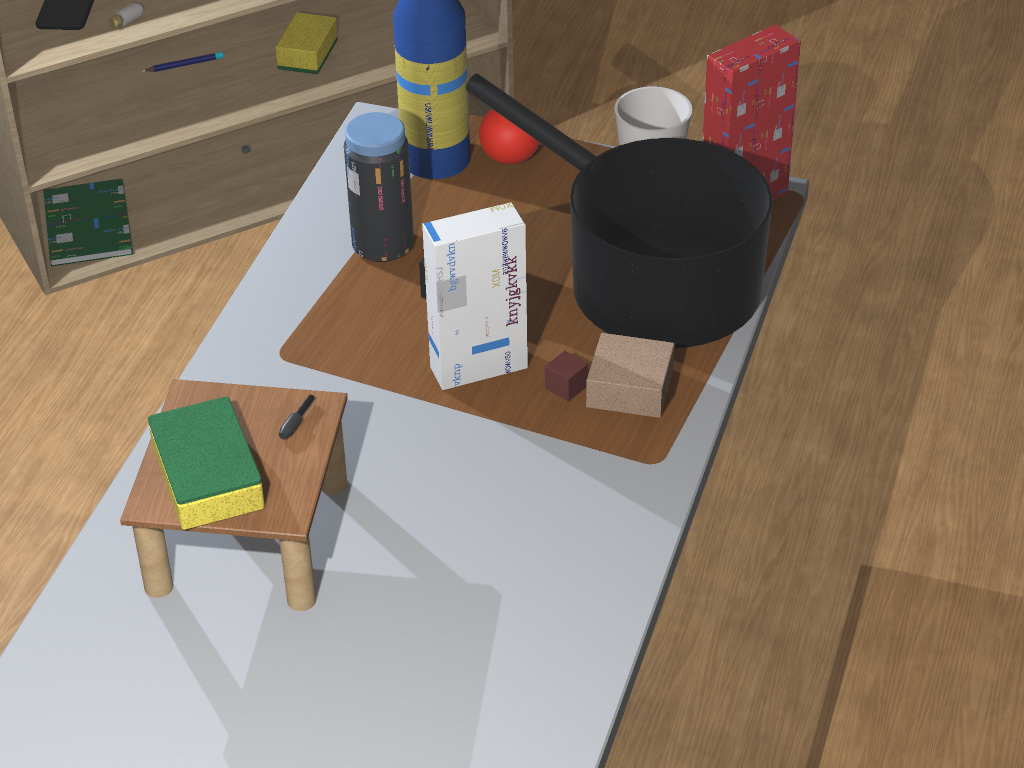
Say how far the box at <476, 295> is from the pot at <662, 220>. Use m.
It's about 0.32 m.

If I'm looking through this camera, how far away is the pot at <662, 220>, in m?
2.29 m, roughly.

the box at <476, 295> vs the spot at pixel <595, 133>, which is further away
the spot at pixel <595, 133>

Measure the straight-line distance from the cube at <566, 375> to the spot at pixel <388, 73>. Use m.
Estimated: 1.30 m.

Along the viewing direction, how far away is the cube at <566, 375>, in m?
About 2.08 m.

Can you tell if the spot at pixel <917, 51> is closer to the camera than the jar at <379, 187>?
Nope

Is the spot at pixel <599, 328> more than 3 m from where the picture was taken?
Nope

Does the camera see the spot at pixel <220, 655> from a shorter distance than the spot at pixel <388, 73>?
Yep

